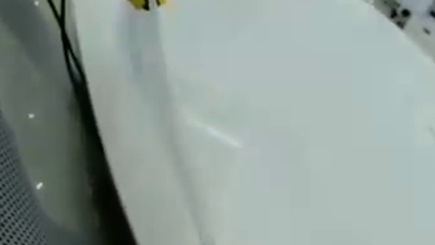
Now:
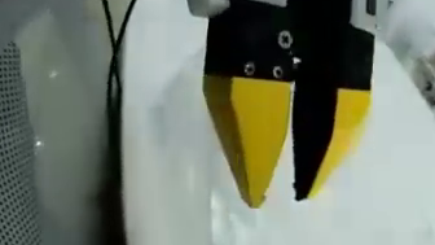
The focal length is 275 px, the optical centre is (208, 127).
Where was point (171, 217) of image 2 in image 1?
[161, 169]
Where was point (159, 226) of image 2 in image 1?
[151, 180]
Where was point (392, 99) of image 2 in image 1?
[354, 20]
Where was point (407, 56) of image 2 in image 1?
out of view
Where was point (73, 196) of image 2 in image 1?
[61, 177]
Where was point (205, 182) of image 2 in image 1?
[185, 130]
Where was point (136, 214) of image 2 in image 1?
[125, 176]
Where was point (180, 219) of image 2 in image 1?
[170, 169]
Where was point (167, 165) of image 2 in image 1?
[144, 124]
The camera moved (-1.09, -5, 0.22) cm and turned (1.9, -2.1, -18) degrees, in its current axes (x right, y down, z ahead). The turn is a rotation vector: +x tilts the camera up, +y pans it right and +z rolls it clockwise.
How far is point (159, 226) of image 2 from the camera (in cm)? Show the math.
Same point in image 1: (151, 180)
Lens distortion: too large to triangulate
Depth by eye: about 23.1 cm
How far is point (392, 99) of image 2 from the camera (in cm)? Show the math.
Same point in image 1: (354, 20)
Lens distortion: too large to triangulate
Depth by eye: about 68.9 cm
